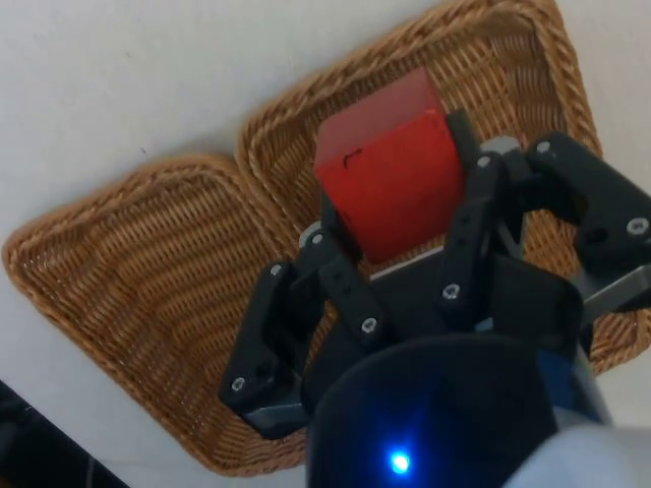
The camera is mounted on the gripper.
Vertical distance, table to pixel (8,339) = 0.0 cm.
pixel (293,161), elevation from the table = 3.1 cm.
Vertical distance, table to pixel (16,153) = 0.0 cm.
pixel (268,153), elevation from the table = 5.3 cm.
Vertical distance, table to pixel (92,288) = 3.2 cm.
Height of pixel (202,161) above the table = 6.0 cm.
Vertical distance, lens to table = 38.6 cm.
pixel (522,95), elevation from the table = 1.5 cm.
